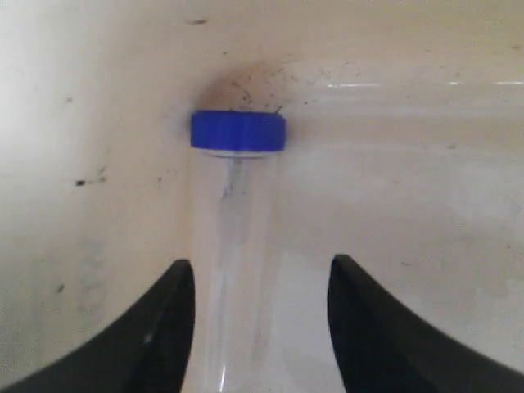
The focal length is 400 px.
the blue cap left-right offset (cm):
0.7 left
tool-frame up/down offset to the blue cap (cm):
4.1 up
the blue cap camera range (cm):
13.1
